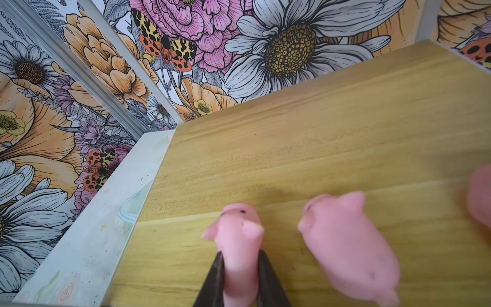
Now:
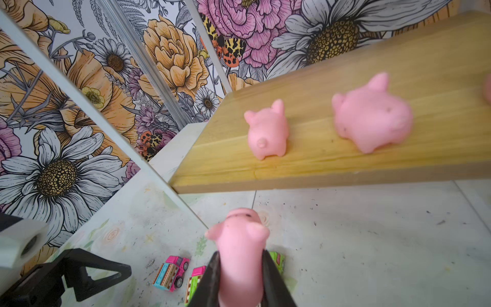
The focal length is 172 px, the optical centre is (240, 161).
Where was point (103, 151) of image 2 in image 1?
[37, 186]
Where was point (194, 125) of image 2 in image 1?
[152, 134]
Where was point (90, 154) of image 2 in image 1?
[19, 194]
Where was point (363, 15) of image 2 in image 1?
[319, 19]
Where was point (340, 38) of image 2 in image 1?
[297, 43]
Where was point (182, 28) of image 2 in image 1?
[114, 26]
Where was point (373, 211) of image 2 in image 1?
hidden
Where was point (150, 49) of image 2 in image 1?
[77, 50]
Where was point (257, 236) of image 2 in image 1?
moved
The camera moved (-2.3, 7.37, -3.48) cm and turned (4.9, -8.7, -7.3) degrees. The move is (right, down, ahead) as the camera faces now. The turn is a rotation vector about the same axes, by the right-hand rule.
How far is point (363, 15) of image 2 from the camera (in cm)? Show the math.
In image 1: (319, 19)
Lens distortion: small, but non-square pixels can throw off triangulation
Estimated depth ≈ 31.8 cm
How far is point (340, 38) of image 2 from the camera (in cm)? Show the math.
In image 1: (297, 43)
Lens distortion: small, but non-square pixels can throw off triangulation
Estimated depth ≈ 35.5 cm
